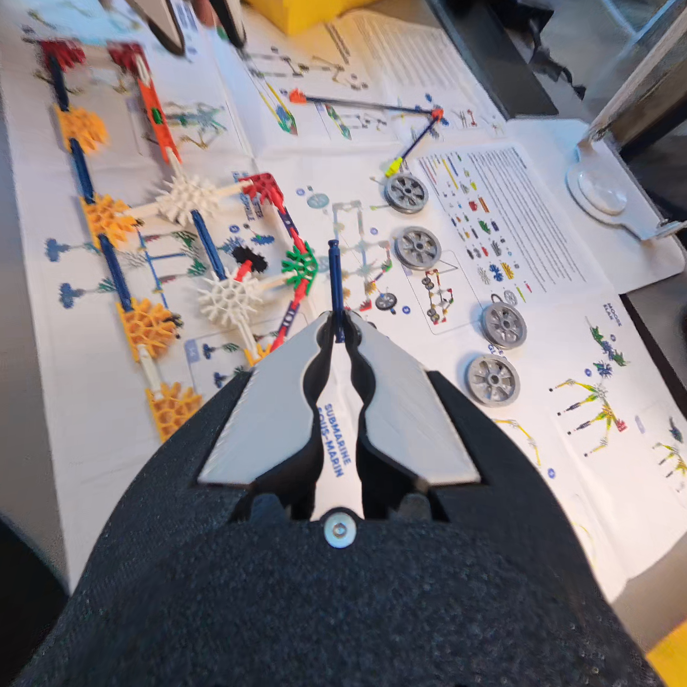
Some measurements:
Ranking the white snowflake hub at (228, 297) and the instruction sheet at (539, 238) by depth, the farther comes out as the instruction sheet.
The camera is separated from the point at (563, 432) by 216 mm.
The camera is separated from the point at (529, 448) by 203 mm.
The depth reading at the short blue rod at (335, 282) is 149 mm.
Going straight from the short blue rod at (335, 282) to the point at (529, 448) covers 180 mm.
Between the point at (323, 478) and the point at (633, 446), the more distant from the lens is the point at (633, 446).
